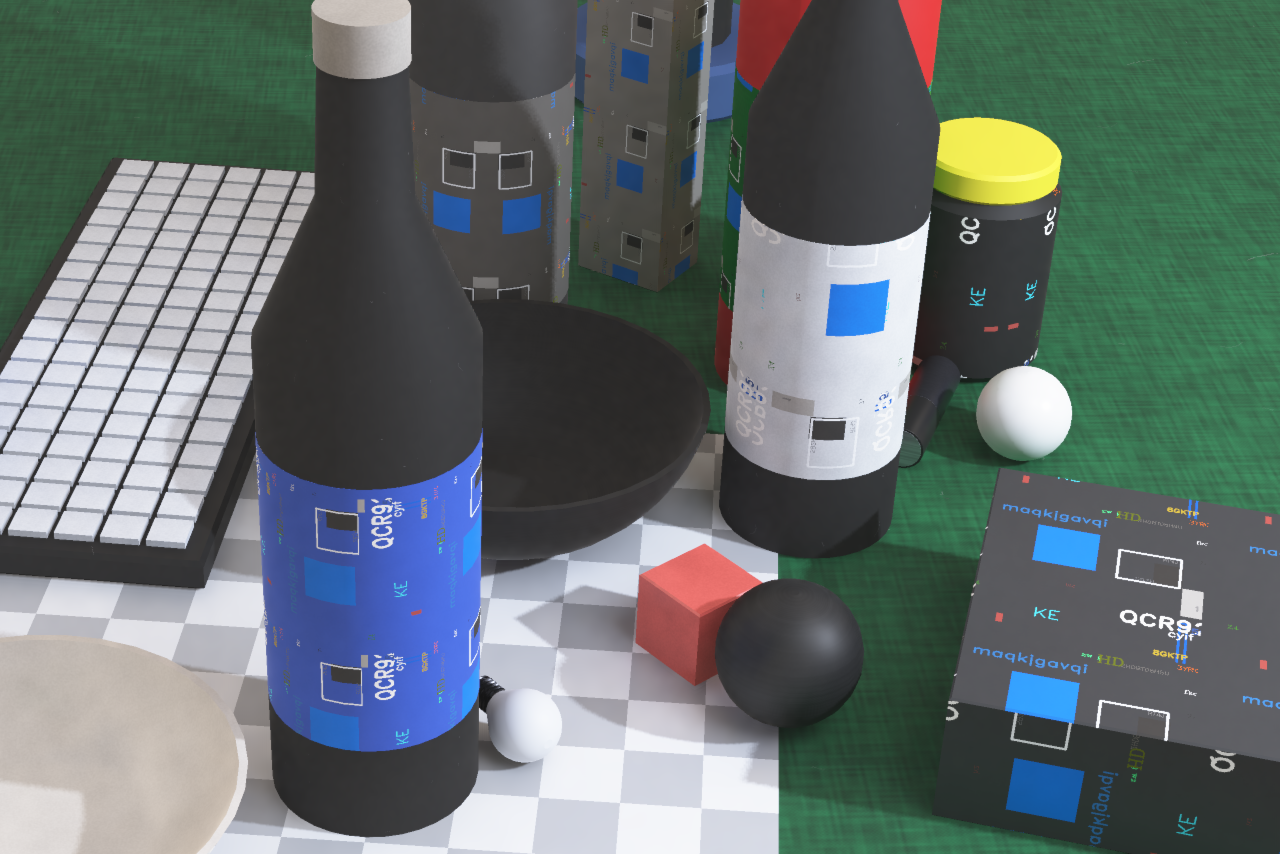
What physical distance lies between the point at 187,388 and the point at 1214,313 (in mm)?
516

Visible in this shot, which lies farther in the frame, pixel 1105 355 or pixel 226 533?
pixel 1105 355

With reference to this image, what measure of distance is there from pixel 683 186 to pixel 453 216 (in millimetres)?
166

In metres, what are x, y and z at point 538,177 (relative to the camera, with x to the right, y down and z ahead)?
(-0.045, -0.111, 1.051)

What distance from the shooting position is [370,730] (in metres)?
0.820

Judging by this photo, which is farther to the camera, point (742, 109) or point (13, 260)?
point (13, 260)

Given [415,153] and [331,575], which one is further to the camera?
[415,153]

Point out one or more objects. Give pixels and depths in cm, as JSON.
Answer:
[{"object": "keyboard", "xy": [141, 373], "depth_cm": 107.2}, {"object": "jar", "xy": [988, 246], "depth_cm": 108.8}]

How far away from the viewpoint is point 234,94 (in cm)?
137.0

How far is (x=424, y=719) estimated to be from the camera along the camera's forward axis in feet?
2.706

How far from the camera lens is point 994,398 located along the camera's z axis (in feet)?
3.471

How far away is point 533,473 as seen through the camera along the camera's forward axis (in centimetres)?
104.1

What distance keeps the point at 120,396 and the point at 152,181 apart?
0.698 feet

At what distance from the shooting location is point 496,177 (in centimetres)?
104.2

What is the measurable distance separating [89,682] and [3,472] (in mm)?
164

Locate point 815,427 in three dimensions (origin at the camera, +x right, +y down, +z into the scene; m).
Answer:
(0.072, 0.000, 0.968)

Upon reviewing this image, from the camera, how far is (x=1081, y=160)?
1347mm

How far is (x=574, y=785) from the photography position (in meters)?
0.875
